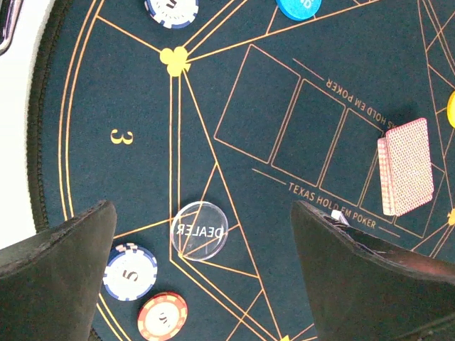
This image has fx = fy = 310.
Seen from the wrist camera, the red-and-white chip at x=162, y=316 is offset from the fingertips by 3 cm to the left.
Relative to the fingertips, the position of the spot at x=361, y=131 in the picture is higher.
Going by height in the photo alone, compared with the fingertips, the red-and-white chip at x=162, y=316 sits lower.
